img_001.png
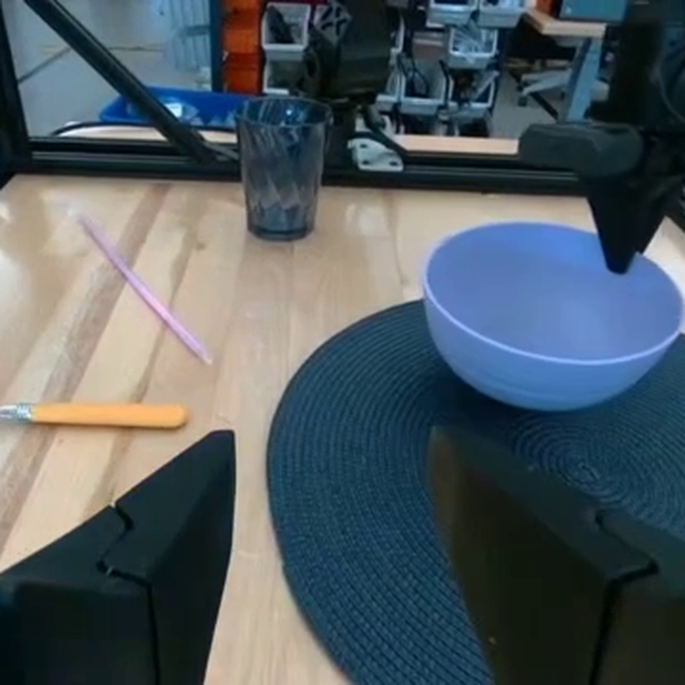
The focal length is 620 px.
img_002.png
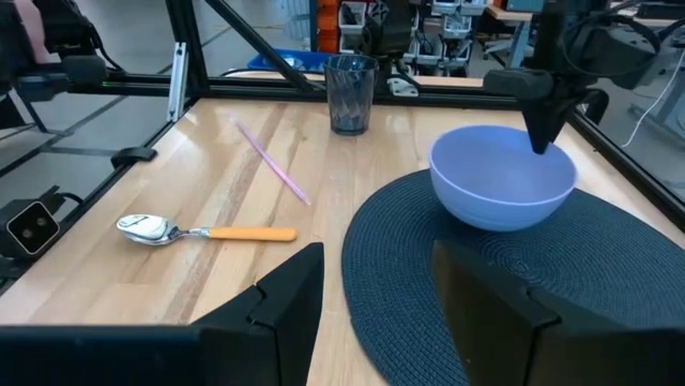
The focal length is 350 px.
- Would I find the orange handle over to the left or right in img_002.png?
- Left.
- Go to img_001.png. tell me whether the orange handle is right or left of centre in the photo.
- Left.
